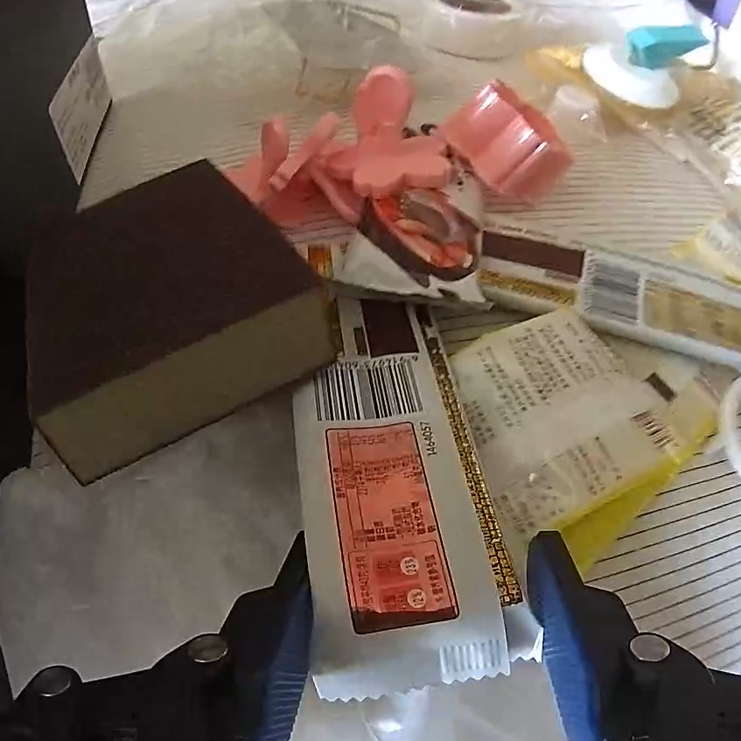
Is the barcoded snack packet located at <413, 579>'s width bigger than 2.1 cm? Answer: yes
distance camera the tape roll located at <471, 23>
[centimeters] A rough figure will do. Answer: 25 cm
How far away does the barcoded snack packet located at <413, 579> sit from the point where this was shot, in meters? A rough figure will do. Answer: 0.10 m
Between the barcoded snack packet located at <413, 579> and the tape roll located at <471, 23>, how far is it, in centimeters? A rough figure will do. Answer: 29 cm
